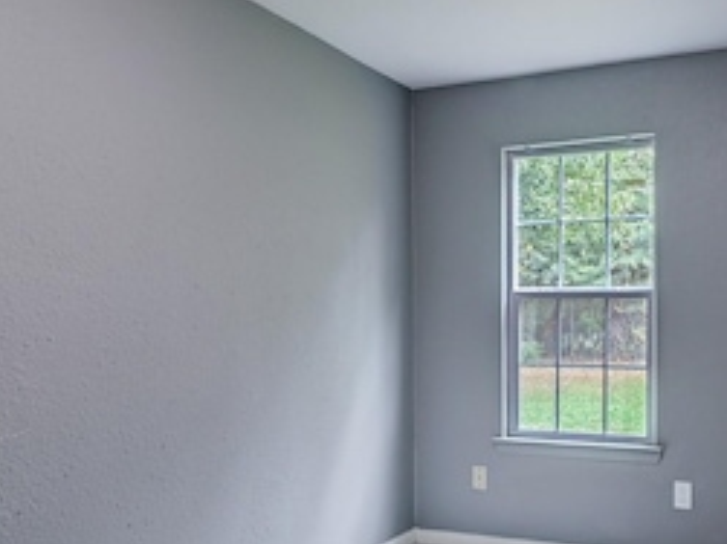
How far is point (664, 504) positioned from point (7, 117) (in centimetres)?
304

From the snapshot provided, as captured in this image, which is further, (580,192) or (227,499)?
(580,192)

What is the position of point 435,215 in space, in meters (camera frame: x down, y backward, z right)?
(-0.30, -4.25, 0.43)

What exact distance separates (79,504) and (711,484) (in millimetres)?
2617

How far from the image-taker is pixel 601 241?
3817mm

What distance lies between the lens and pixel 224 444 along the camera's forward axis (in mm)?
3120

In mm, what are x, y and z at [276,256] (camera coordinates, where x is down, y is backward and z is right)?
(-53, -3427, -322)

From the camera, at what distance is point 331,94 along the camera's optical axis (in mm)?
3789

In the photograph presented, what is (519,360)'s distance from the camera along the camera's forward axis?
4.02m

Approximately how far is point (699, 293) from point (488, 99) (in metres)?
1.52

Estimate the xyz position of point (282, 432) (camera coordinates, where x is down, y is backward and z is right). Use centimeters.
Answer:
(69, -339, -31)

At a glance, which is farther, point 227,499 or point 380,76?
point 380,76

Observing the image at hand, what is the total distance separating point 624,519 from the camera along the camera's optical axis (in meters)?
3.57

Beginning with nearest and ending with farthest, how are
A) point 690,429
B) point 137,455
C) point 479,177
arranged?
1. point 137,455
2. point 690,429
3. point 479,177

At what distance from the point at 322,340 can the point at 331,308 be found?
0.53ft

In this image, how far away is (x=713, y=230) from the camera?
343cm

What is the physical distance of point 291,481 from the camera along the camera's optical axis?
3.41 m

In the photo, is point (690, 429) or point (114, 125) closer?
point (114, 125)

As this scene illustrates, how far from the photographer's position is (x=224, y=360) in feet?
10.4

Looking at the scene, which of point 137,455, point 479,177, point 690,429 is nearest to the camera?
point 137,455

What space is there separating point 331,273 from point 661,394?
5.54 feet

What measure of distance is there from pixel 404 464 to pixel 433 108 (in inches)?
76.4

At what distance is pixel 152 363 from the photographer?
2.87 meters
